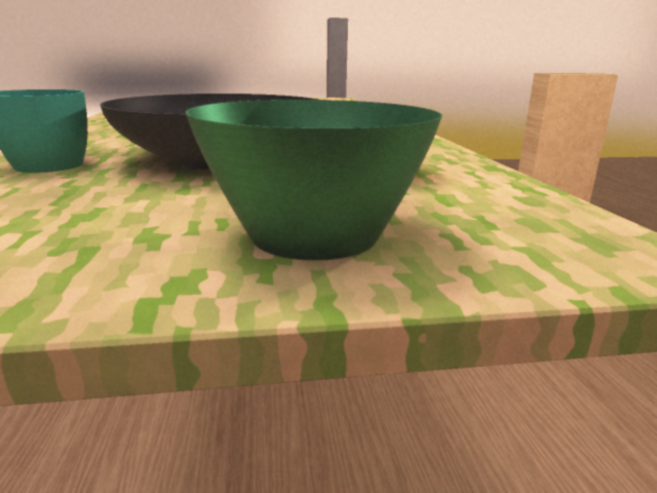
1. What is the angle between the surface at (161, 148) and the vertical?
51 degrees.
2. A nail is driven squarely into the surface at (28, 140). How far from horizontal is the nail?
10 degrees.
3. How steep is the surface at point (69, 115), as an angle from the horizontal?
87 degrees.
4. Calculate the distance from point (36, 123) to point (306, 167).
14 inches.
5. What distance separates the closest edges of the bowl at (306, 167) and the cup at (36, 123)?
9 inches.
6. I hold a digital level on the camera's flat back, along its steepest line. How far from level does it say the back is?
68 degrees.
